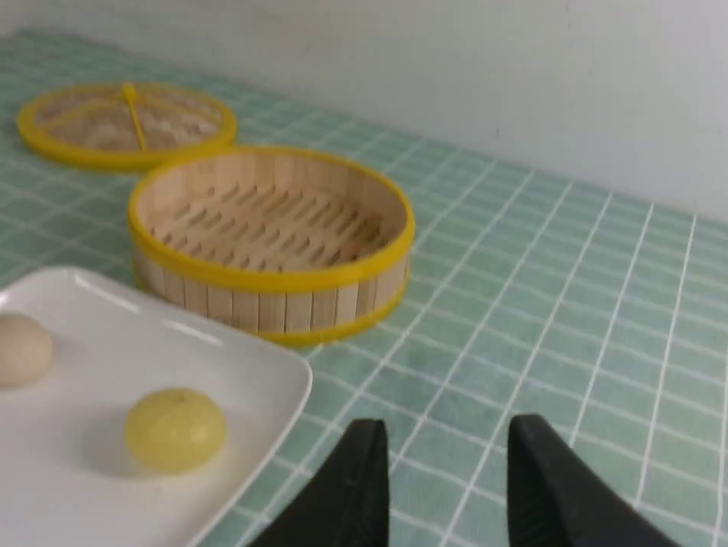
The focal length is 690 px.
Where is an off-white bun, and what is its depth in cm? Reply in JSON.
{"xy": [7, 343], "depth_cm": 42.4}
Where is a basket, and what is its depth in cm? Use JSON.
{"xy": [272, 227], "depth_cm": 60.4}
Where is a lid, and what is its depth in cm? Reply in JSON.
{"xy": [106, 127], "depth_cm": 72.9}
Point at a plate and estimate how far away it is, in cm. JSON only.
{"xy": [31, 484], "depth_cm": 38.4}
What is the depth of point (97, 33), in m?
1.007
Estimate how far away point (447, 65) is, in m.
0.825
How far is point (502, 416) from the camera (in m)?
0.483
